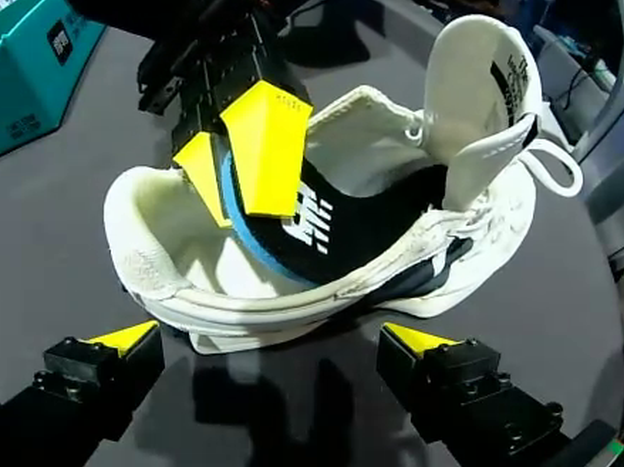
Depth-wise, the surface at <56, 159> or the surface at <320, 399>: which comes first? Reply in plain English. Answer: That would be the surface at <320, 399>.
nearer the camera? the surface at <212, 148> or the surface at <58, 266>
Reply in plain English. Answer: Should be the surface at <212, 148>.
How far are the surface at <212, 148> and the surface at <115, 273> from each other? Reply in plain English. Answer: roughly 158 millimeters
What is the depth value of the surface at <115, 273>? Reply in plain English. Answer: Around 189 millimeters.
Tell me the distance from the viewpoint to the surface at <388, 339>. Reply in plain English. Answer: I'd say 101 millimeters.
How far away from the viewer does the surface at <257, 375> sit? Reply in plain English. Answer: Around 173 millimeters.
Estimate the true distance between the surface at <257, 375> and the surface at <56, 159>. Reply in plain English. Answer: Just about 294 millimeters.
